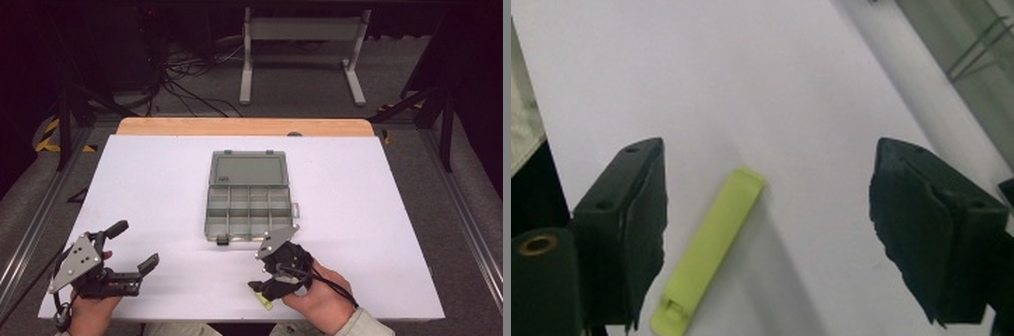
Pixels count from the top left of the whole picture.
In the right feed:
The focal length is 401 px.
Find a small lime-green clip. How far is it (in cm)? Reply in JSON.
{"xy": [708, 252], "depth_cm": 14.1}
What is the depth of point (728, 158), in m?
0.162
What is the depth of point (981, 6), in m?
0.130
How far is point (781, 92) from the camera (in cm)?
16.9
